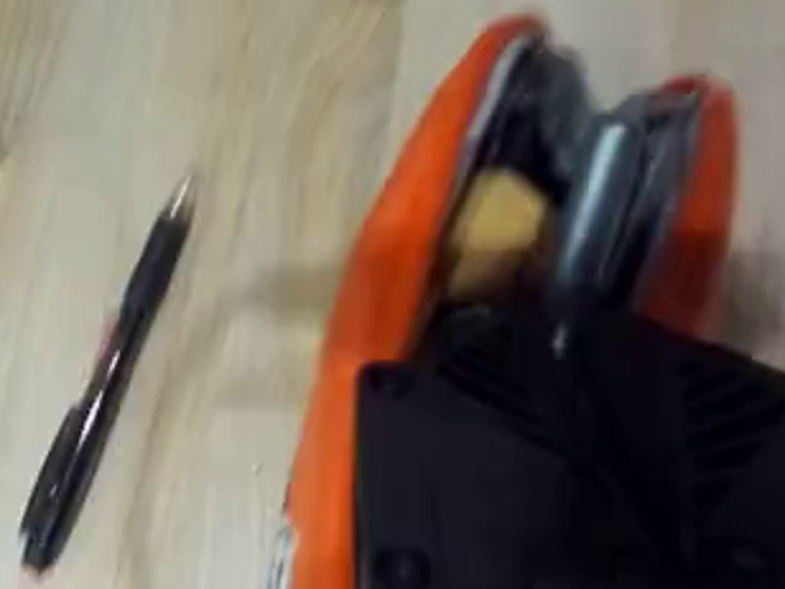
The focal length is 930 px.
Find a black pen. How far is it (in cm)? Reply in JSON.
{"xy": [85, 427], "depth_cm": 31.2}
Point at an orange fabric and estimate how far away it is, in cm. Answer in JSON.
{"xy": [375, 307], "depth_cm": 19.7}
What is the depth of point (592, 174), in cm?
18.3
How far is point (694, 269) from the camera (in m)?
0.205
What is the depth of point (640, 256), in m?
0.187
